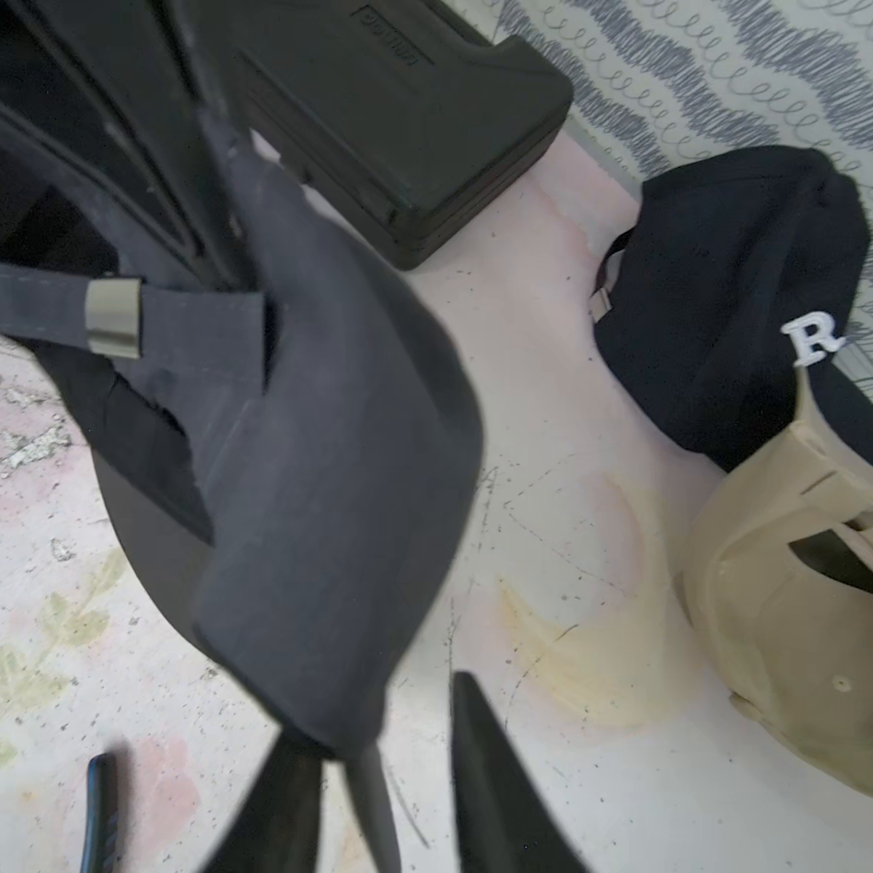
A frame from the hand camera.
An instruction says 'move ___ from the metal buckle to reach the beige cap at x=862, y=680' in the camera's view. Which word would make it wrong, right or left?
=> Left
If a zoomed-in crop is centered on the metal buckle and I want it on the beige cap at x=862, y=680 instead, which way do I slide the crop, left or right?
=> Right
In a camera frame with z pointing forward, is the z-offset from the beige cap at x=862, y=680 to the metal buckle positive or negative?
=> Negative
